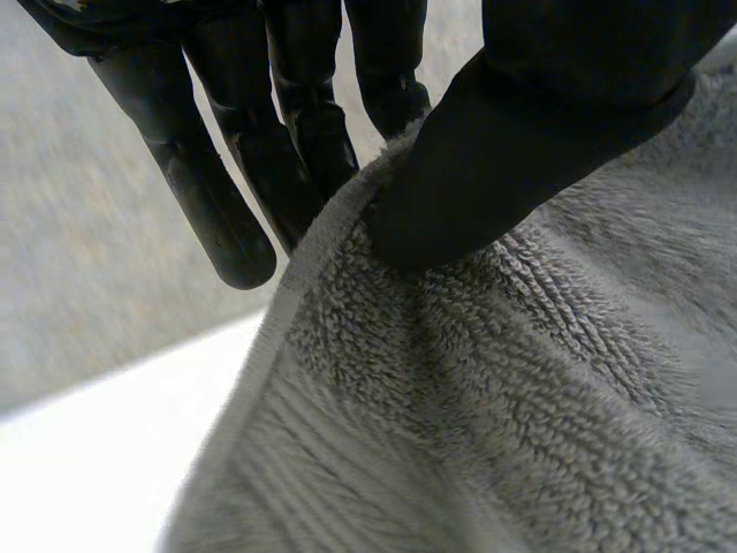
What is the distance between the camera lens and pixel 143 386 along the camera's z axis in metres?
0.494

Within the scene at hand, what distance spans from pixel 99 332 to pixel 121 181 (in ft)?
0.602

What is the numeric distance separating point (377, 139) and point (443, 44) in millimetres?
164

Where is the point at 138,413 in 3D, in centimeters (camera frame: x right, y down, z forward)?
(-22.5, 12.9, 43.7)

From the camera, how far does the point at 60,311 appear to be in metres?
0.522

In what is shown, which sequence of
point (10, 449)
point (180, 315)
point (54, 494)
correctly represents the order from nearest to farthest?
1. point (54, 494)
2. point (10, 449)
3. point (180, 315)

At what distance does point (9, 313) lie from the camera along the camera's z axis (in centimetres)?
50.4

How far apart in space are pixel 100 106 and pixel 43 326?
26.0 cm

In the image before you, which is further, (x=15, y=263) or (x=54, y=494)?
(x=15, y=263)

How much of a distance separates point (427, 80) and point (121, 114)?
1.283 ft

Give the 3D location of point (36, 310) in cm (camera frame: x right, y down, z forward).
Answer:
(-38.2, 3.5, 51.3)

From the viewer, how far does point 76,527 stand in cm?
30.4

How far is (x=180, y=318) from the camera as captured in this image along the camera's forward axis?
0.575 m

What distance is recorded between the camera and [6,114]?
1.520 feet

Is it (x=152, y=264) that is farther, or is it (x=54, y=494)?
(x=152, y=264)

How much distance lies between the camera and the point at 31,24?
45.5cm

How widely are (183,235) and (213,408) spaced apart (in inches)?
9.56

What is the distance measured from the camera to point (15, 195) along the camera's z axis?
0.481 metres

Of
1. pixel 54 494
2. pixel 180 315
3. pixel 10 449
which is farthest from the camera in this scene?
pixel 180 315

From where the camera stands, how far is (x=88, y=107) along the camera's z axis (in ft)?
1.600

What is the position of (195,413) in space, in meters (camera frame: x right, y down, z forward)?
(-0.157, 0.120, 0.406)

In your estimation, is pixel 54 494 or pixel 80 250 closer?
pixel 54 494

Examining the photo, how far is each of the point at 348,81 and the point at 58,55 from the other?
0.322 metres
